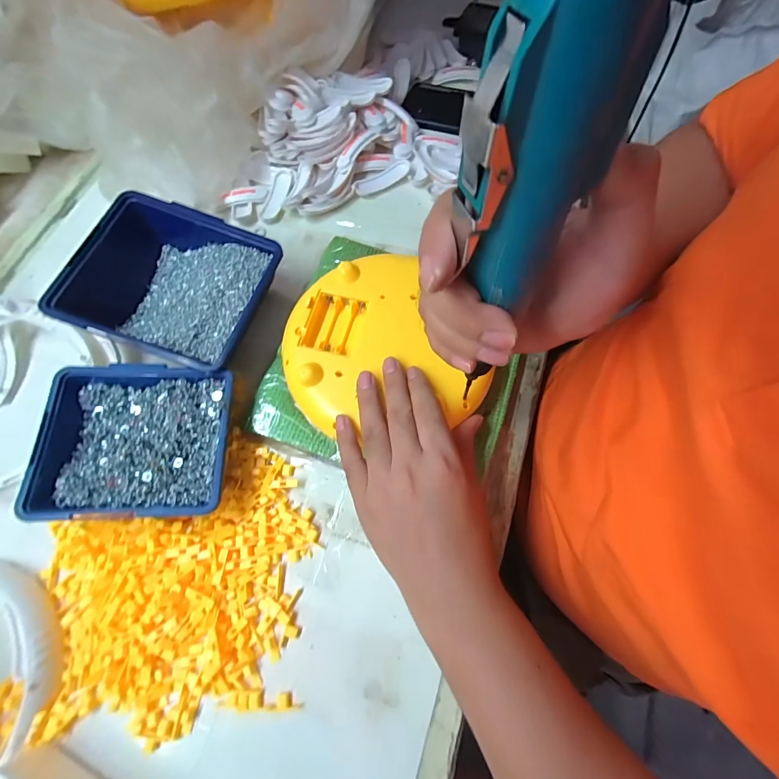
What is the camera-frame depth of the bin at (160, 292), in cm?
35.8
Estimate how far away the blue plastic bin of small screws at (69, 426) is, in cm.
31.0
